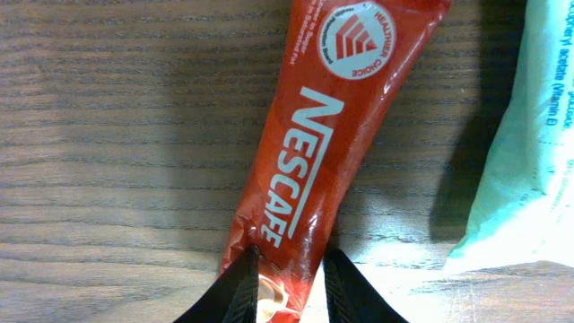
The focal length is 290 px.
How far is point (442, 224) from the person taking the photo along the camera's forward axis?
0.09m

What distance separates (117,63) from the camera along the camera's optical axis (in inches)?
3.12

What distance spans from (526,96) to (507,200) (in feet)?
0.07

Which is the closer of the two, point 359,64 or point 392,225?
point 359,64

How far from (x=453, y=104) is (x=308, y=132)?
41mm

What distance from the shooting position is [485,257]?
2.87 inches

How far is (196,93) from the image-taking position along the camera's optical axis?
0.08 metres

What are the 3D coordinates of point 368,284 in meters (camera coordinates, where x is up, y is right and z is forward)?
(-0.029, 0.019, 0.069)

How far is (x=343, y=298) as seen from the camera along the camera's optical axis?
0.221ft

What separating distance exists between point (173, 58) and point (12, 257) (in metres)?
0.09

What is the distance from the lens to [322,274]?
9.6 cm

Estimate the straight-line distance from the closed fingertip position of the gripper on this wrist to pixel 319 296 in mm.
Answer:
17

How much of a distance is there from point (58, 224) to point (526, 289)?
155 mm

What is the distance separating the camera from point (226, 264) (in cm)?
9.2

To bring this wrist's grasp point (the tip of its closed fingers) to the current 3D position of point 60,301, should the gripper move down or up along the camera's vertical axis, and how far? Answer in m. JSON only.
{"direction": "down", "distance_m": 0.018}

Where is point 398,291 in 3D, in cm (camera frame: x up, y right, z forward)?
(-4.3, 3.6, 9.6)

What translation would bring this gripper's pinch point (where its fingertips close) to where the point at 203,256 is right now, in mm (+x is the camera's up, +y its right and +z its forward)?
(2, -28, 1)

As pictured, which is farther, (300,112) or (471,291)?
(471,291)

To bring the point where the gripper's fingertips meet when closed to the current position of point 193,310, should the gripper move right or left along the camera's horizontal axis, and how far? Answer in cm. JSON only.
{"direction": "left", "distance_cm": 1.8}

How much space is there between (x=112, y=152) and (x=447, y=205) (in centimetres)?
10.2

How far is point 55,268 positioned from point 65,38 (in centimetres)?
7.9

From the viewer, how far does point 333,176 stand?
7.4 cm

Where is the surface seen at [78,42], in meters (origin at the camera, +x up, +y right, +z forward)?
(0.032, -0.057, 0.078)

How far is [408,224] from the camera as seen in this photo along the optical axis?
89mm
